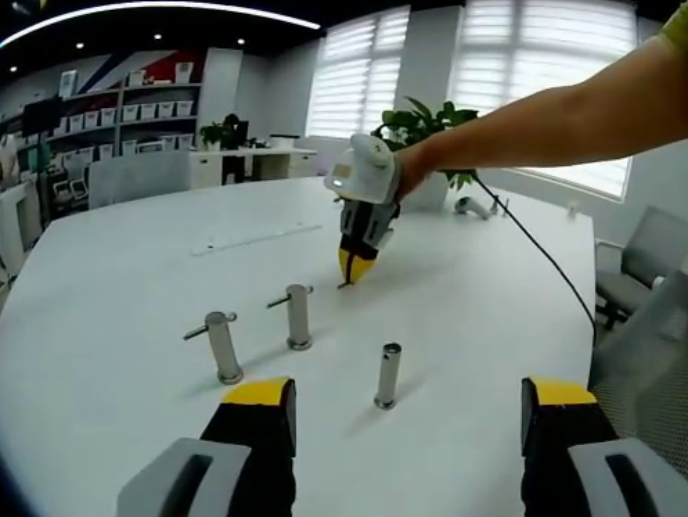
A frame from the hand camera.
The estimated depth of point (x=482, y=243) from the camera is 639 mm.
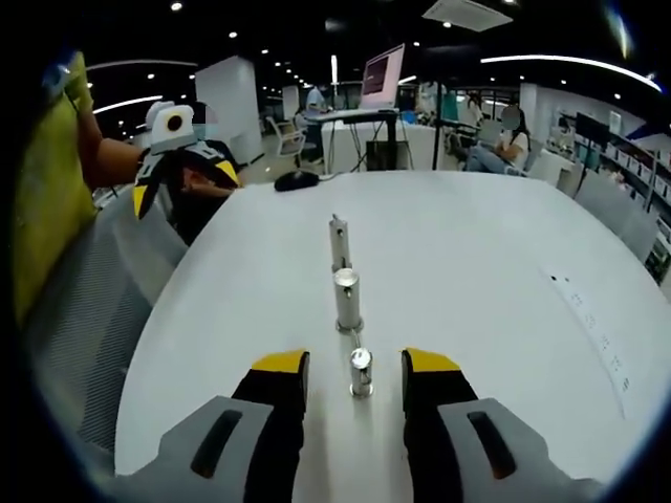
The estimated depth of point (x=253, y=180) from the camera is 2922 mm.
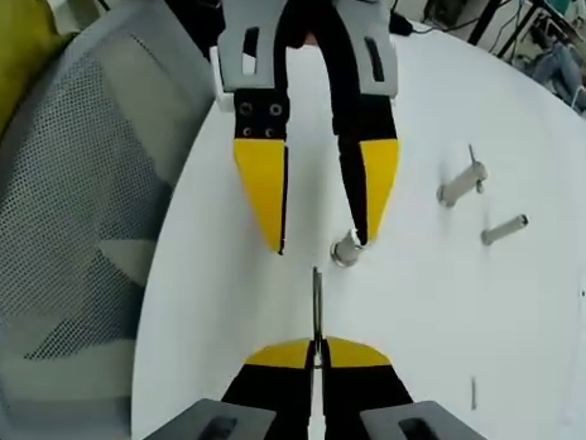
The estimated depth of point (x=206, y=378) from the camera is 193 mm.
